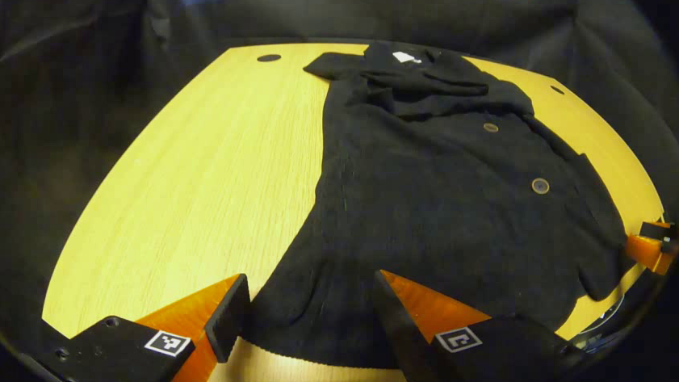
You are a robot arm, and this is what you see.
Depth reading at the yellow wooden table located at (196,182), in inches? Round it. Number only. 9
Locate a black buttoned garment and estimate the distance from the camera (inches). (438,198), 8 inches
In terms of depth, which comes first from the camera: the spot at (127,212) or the spot at (150,27)? spot at (127,212)
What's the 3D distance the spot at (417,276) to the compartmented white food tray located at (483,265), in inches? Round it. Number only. No compartmented white food tray in this image
